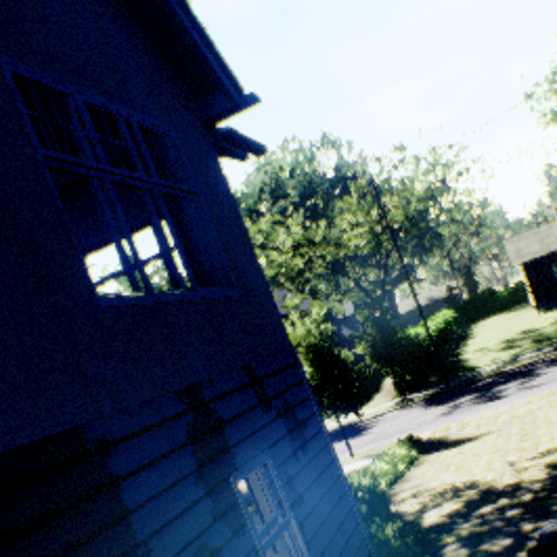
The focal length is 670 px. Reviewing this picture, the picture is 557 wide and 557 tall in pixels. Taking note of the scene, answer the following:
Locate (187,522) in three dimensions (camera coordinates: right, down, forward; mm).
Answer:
(-724, 1974, 5227)

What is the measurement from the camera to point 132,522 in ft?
15.3

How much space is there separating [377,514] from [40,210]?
27.5 ft

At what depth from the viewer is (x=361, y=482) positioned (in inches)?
610

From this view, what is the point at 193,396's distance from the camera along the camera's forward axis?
6170mm

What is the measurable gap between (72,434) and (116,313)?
1.34 meters

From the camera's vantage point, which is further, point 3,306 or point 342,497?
point 342,497

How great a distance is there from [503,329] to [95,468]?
48797 mm

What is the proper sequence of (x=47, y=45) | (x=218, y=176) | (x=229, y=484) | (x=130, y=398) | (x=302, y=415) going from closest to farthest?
(x=130, y=398)
(x=229, y=484)
(x=47, y=45)
(x=302, y=415)
(x=218, y=176)

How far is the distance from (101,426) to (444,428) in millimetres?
22243

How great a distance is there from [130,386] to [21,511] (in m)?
1.61

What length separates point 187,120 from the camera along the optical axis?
29.4ft

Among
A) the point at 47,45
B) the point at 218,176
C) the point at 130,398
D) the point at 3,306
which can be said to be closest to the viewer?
the point at 3,306

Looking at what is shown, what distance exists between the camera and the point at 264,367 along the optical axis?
798 centimetres

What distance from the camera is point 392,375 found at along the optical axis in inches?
1440

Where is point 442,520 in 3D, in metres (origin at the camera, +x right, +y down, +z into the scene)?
(3.07, 4.54, 11.75)

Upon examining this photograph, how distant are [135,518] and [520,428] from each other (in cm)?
1702

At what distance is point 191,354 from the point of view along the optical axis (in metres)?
6.48

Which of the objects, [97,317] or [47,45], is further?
[47,45]

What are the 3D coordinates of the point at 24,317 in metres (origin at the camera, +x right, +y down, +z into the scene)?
(-1.66, 0.30, 4.63)

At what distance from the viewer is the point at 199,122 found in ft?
30.7

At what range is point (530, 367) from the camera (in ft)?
105

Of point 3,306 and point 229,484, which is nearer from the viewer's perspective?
point 3,306
